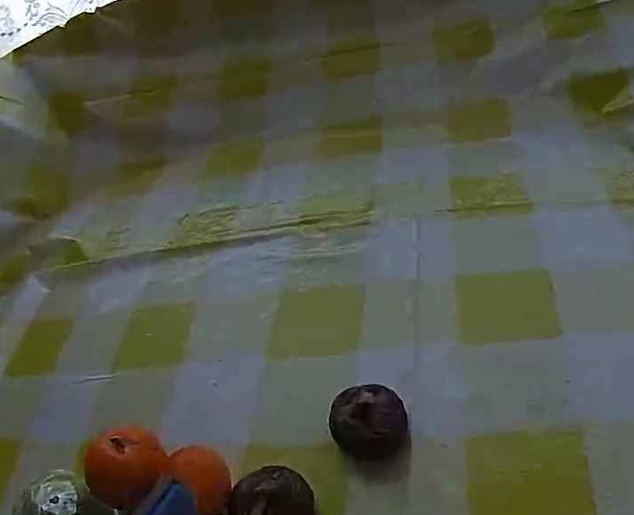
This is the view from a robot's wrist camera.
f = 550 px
Prompt: Is the separation between the point at x=613, y=411 and the camera under 320 millimetres? Reply YES or NO.
Response: YES

Prompt: Is the separation between the point at x=111, y=514 and the camera under 170 millimetres? Reply YES or NO.
Response: NO

Prompt: Is the separation between the point at x=133, y=2 and the camera under 1000 millimetres? Reply YES or NO.
Response: YES

